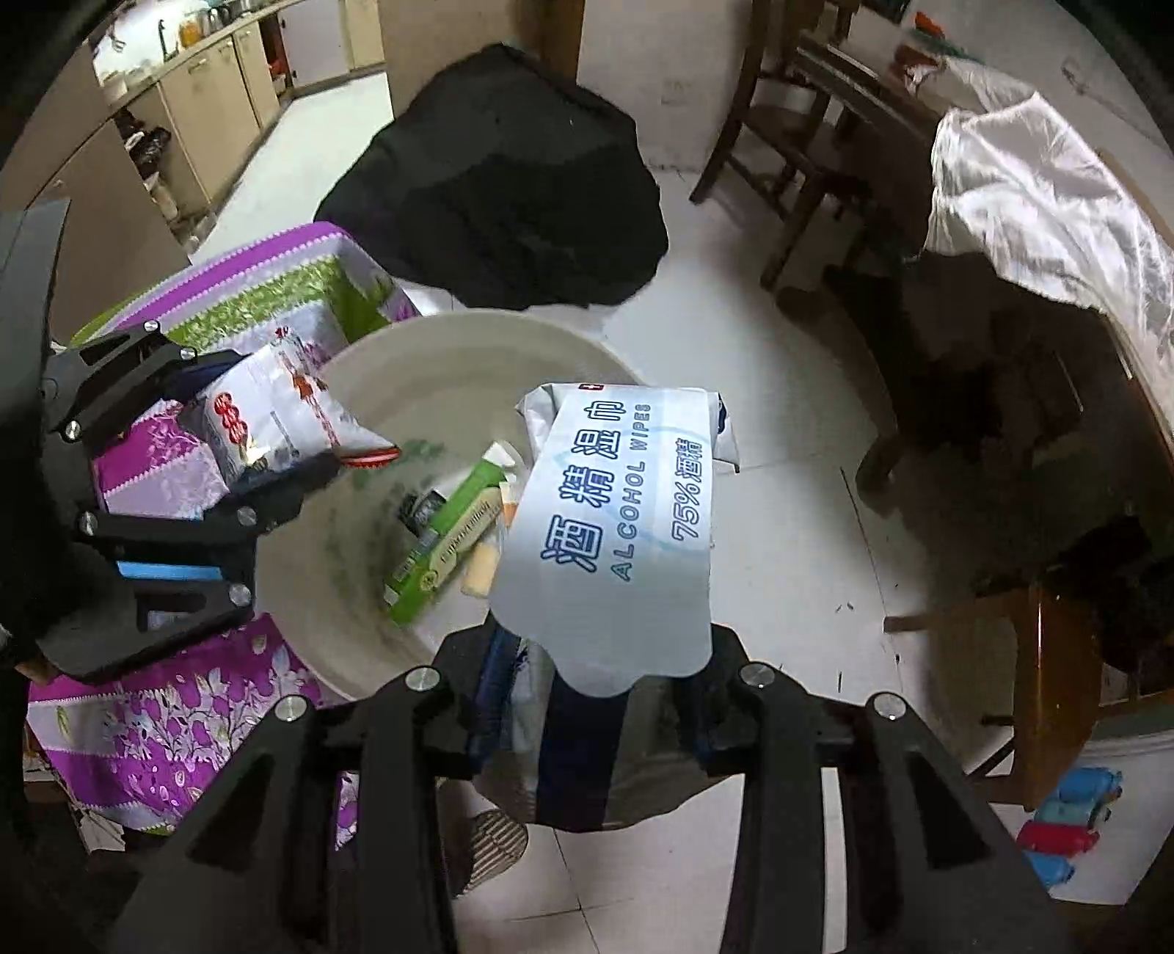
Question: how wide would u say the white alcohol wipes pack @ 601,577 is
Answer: 4.8 cm

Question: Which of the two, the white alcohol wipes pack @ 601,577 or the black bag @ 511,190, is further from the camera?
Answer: The black bag

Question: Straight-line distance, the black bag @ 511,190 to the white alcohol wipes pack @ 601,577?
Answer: 99.6 cm

